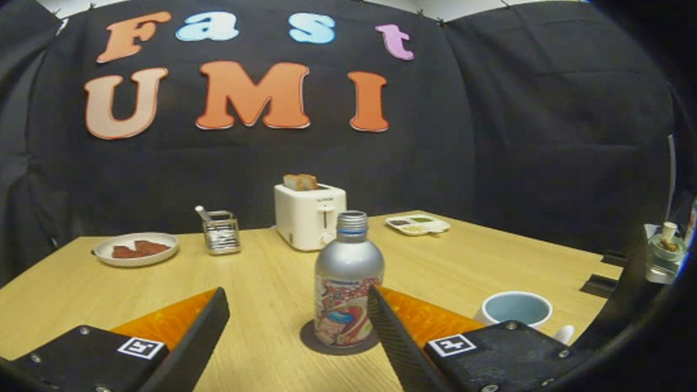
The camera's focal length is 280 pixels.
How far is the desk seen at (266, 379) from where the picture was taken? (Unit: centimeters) 19.6
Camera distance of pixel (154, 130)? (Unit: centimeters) 59.4
